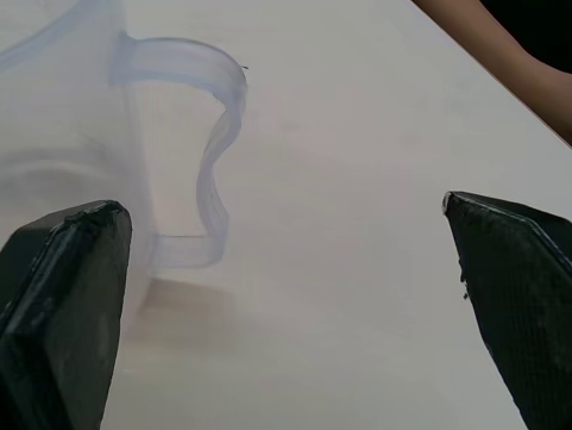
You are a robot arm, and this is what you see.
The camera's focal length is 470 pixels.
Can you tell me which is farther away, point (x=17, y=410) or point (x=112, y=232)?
Point (x=112, y=232).

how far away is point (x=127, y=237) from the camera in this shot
9.7 cm.

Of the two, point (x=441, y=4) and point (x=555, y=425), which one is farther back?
Point (x=441, y=4).

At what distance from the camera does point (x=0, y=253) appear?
6.5 cm.

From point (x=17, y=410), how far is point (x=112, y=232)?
3.5 cm.

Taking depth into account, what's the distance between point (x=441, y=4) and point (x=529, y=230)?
57.1 cm.

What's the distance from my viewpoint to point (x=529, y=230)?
7.4 cm.

